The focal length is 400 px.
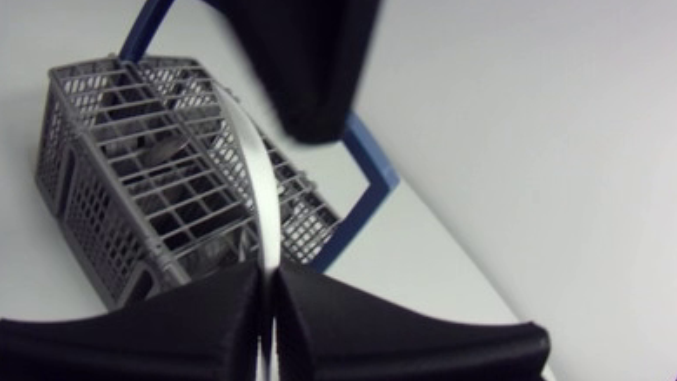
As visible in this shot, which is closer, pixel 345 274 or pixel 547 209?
pixel 345 274

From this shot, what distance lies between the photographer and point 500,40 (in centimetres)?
59.0

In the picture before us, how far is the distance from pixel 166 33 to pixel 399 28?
407 mm

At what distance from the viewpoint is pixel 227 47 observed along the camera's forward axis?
0.65 m

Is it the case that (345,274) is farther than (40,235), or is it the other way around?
(345,274)

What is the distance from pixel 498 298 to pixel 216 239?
0.60 meters

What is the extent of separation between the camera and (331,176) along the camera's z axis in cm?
57.6

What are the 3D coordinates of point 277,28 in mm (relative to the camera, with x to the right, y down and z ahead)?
(-17, -46, 106)

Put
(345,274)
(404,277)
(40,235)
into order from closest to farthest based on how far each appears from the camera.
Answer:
(40,235) → (345,274) → (404,277)

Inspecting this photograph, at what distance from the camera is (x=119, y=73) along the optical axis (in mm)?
249

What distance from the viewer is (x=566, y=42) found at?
0.53 meters

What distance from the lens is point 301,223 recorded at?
0.28 meters

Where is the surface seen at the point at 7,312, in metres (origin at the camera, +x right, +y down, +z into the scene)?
(-0.225, 0.093, 0.196)

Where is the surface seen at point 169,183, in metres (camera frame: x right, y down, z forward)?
(-0.102, -0.003, 0.226)

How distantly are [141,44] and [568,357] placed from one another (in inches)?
33.38

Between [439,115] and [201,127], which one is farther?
[439,115]

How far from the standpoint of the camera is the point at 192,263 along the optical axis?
0.21 metres

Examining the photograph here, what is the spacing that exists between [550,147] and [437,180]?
8.53 inches

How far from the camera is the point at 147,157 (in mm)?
220

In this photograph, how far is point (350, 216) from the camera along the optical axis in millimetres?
209

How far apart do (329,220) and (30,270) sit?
0.23 metres

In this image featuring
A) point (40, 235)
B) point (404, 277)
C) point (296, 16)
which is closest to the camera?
point (296, 16)

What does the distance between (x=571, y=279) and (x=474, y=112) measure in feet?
1.15
